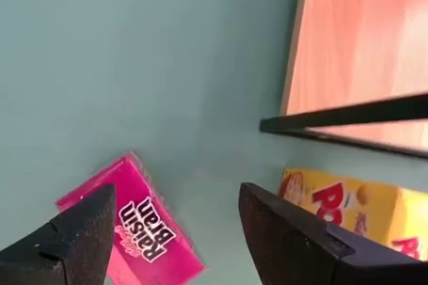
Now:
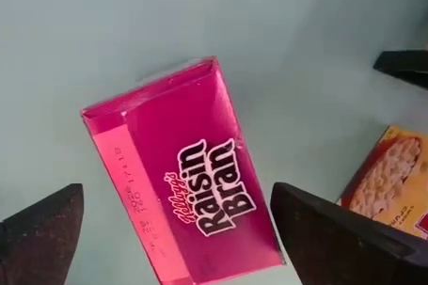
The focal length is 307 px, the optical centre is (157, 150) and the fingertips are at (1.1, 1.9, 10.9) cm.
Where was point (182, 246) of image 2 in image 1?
[138, 274]
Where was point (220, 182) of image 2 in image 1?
[149, 224]
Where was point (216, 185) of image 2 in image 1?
[147, 227]
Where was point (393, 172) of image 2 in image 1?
[293, 199]
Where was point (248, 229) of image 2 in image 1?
[175, 250]
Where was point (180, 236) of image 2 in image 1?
[134, 267]
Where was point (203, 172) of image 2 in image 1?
[137, 220]
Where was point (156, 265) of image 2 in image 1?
out of view
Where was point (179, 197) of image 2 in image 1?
[126, 241]
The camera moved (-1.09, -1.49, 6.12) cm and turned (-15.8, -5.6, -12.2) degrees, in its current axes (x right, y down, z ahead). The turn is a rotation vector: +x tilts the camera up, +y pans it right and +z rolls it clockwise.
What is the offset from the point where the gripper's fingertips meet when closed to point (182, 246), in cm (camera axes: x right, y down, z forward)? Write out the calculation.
Match in image 1: (138, 274)
Lens distortion: small
Corrected for the turn = (138, 274) rotated by (15.8, 5.6, 12.2) degrees = (153, 180)
Parallax in y = 180 - 246 = -66 px
Pixels from centre = 180 - 150 = 30 px
Depth = (focal length * move down - pixels from centre * move ahead) / parallax = (307 * (-1.49) - 30 * 6.12) / (-66) = (-457.43 - 183.6) / (-66) = -641.03 / (-66) = 9.7 cm
Right of the camera = (x - centre x) * depth / focal length = (182 - 157) * 9.7 / 307 = 0.8 cm
Down from the camera = (y - centre y) * depth / focal length = (246 - 150) * 9.7 / 307 = 3.0 cm
From the fingertips = (right, down, depth) - fingertips = (0.8, 3.0, 9.7) - (1.1, 1.9, 10.9) = (-0.3, 1.1, -1.2) cm
Between the fingers? yes
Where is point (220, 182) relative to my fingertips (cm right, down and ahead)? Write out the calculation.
Match in image 1: (149, 224)
Lens distortion: small
Corrected for the turn = (149, 224) rotated by (15.8, 5.6, 12.2) degrees = (173, 138)
Parallax in x = 173 - 220 = -47 px
Pixels from centre = 173 - 157 = 16 px
Depth = (focal length * move right - pixels from centre * move ahead) / parallax = (307 * (-1.09) - 16 * 6.12) / (-47) = (-334.63 - 97.92) / (-47) = -432.55 / (-47) = 9.2 cm
Right of the camera = (x - centre x) * depth / focal length = (220 - 157) * 9.2 / 307 = 1.9 cm
Down from the camera = (y - centre y) * depth / focal length = (182 - 150) * 9.2 / 307 = 1.0 cm
From the fingertips = (right, down, depth) - fingertips = (1.9, 1.0, 9.2) - (1.1, 1.9, 10.9) = (0.8, -0.9, -1.7) cm
Between the fingers? maybe
